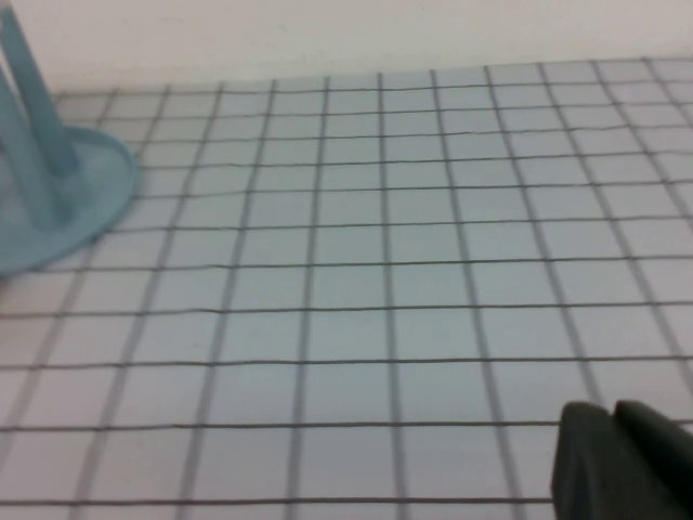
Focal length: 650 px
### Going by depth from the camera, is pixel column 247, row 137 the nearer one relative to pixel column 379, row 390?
No.

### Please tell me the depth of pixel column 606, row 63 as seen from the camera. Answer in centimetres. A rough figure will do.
53 centimeters.

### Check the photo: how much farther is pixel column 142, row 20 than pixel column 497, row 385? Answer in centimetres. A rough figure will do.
19 centimeters.

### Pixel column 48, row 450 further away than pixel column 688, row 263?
No.

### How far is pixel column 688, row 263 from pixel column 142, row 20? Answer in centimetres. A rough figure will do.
40 centimeters.

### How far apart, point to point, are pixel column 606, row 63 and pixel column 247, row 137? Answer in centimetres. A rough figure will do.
29 centimeters.

